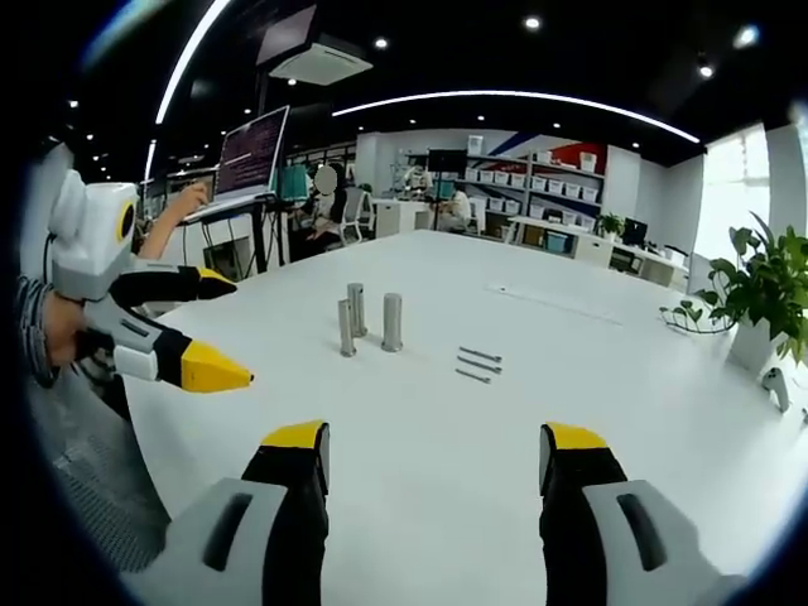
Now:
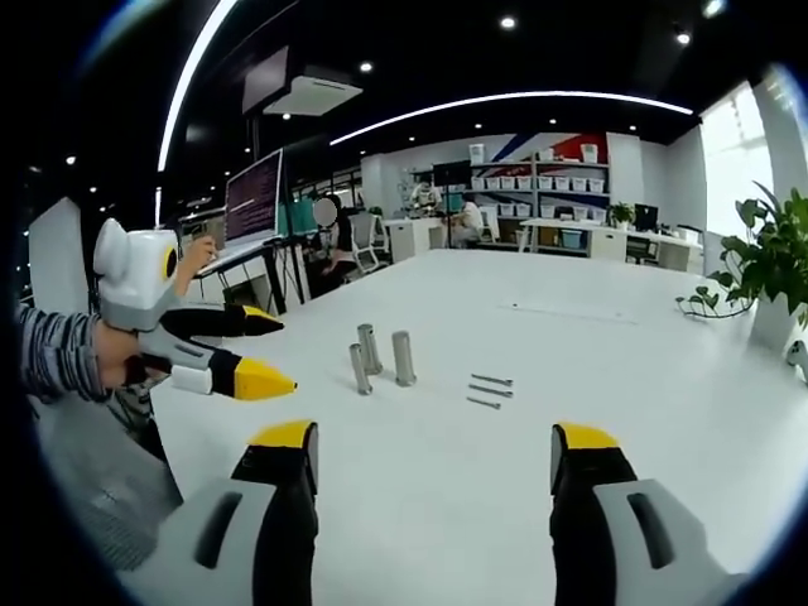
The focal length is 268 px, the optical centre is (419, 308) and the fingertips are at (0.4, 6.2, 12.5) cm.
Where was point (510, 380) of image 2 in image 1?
[499, 357]
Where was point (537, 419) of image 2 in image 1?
[524, 402]
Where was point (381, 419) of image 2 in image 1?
[366, 385]
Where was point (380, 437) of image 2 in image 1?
[365, 401]
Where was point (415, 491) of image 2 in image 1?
[403, 462]
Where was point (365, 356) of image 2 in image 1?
[352, 317]
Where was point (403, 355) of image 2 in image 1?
[392, 318]
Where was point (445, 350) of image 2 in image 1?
[433, 321]
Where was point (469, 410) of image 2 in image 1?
[457, 383]
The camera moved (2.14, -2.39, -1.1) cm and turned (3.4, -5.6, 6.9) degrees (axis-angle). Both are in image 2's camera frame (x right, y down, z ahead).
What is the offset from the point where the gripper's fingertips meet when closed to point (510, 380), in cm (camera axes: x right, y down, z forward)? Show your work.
Match in image 1: (499, 357)
Lens distortion: too large to triangulate
Depth by eye ≈ 29.4 cm
Right of the camera ≈ 10.7 cm
Down from the camera ≈ 8.5 cm
From the fingertips = (right, down, depth) - fingertips = (10.7, 8.5, 29.4) - (0.4, 6.2, 12.5) = (10.3, 2.3, 16.9) cm
Would the fingertips close on that exact spot? no
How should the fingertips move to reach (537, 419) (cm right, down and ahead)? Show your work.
Match in image 1: (524, 402)
Lens distortion: too large to triangulate
Depth by eye ≈ 23.3 cm
Right of the camera ≈ 11.7 cm
Down from the camera ≈ 11.2 cm
From the fingertips = (right, down, depth) - fingertips = (11.7, 11.2, 23.3) - (0.4, 6.2, 12.5) = (11.3, 5.0, 10.8) cm
Would the fingertips close on that exact spot? no
